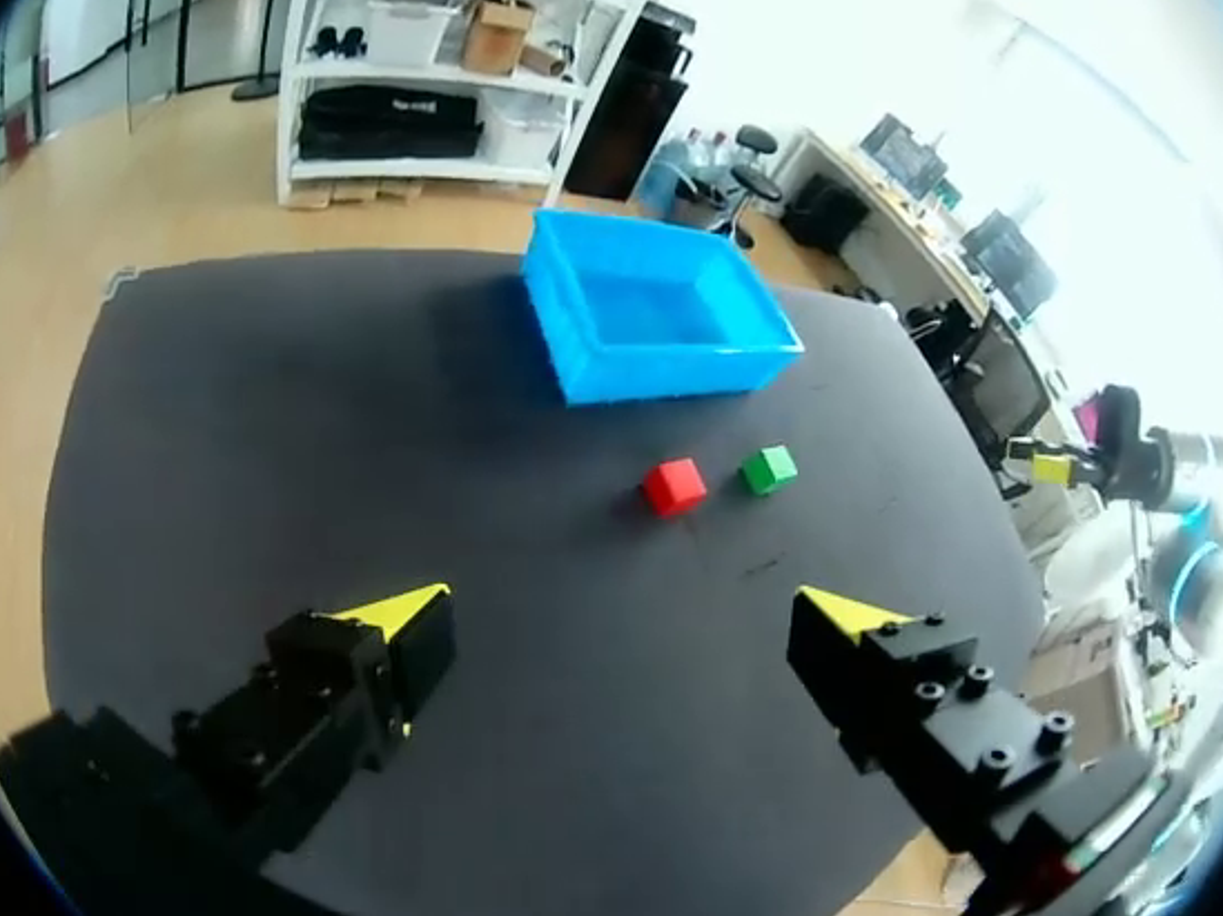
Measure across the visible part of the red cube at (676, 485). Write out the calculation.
Actual span ≈ 4.3 cm
Edges: (647, 500), (701, 473)
Apparent span = √((701 − 647)² + (500 − 473)²) = 60 px
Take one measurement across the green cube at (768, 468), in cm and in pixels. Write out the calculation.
Actual span ≈ 4.6 cm
Edges: (744, 481), (792, 457)
Apparent span = √((792 − 744)² + (481 − 457)²) = 54 px
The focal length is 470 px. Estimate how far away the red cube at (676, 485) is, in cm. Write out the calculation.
Distance from the camera = focal length × actual span / apparent span = 470 × 4.3 / 60 = 33.7 cm
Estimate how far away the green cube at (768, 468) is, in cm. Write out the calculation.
Distance from the camera = focal length × actual span / apparent span = 470 × 4.6 / 54 = 40.0 cm
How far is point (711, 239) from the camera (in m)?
0.471
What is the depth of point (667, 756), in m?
0.237
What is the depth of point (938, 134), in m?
2.306
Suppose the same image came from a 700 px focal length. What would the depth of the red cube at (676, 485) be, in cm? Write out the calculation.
Distance from the camera = focal length × actual span / apparent span = 700 × 4.3 / 60 = 50.2 cm
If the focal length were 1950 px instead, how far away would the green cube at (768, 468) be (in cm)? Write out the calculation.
Distance from the camera = focal length × actual span / apparent span = 1950 × 4.6 / 54 = 166.1 cm
